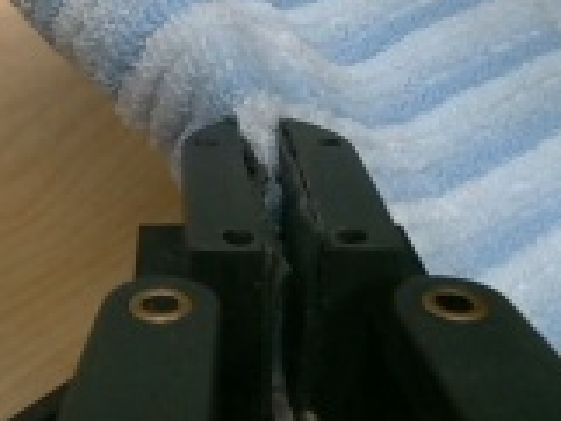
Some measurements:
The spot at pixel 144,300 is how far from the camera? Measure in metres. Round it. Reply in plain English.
From where the picture was taken, the spot at pixel 144,300 is about 0.07 m away.
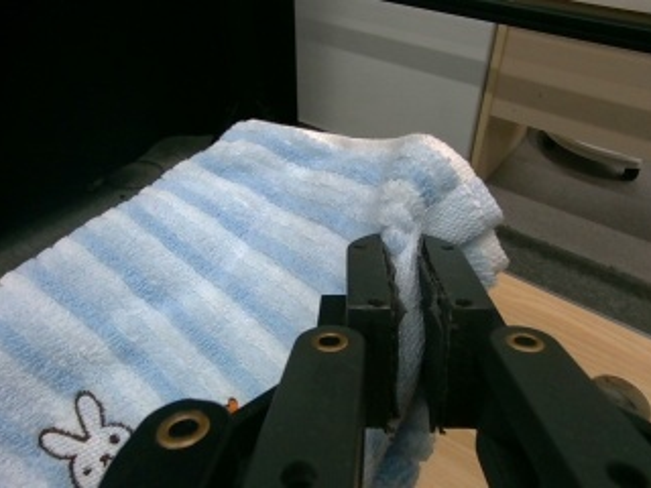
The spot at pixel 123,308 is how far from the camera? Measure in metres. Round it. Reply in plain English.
From where the picture was taken, the spot at pixel 123,308 is about 0.15 m away.
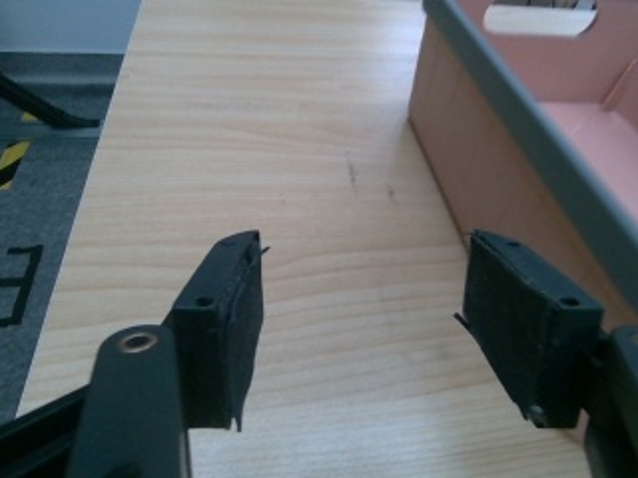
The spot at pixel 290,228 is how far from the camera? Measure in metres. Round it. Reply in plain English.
From where the picture was taken, the spot at pixel 290,228 is about 0.23 m away.
